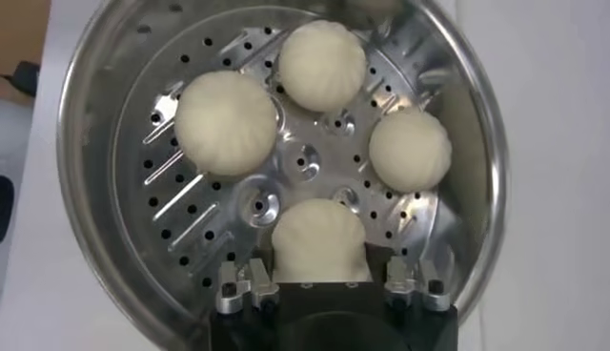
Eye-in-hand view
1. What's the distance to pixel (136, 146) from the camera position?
approx. 22.9 cm
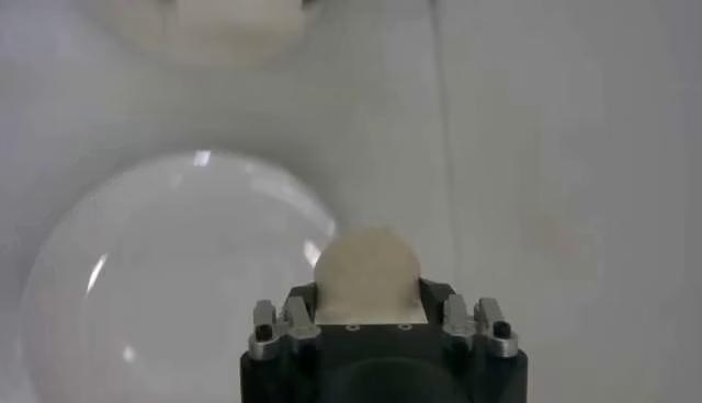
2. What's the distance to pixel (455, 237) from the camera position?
approx. 52.8 cm
